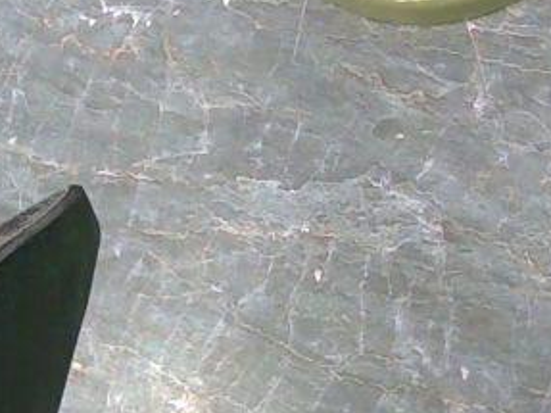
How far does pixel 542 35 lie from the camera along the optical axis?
1.261 ft

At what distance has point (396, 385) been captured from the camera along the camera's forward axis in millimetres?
338

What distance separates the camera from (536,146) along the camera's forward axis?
36.4 cm

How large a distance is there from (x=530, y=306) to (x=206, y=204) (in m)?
0.149

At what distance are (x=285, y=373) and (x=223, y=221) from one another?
2.88 inches

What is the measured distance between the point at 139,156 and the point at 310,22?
10.7 cm

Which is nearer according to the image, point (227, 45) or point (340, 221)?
point (340, 221)

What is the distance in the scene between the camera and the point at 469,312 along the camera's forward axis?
343 millimetres

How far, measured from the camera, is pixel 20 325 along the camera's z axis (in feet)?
0.391

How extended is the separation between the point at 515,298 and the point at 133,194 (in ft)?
0.581

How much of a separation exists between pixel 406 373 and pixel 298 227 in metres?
0.078

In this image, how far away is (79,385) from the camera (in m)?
0.363

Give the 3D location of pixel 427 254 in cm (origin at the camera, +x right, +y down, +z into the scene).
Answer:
(6.5, 2.0, 35.5)

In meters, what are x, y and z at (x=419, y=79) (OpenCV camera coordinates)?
(0.069, -0.061, 0.388)

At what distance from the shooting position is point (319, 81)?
1.303ft

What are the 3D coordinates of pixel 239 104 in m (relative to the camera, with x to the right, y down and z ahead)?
(-0.017, -0.050, 0.400)

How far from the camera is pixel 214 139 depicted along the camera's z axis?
1.297ft

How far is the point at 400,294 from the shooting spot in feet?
1.153

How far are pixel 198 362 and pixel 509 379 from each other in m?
0.127
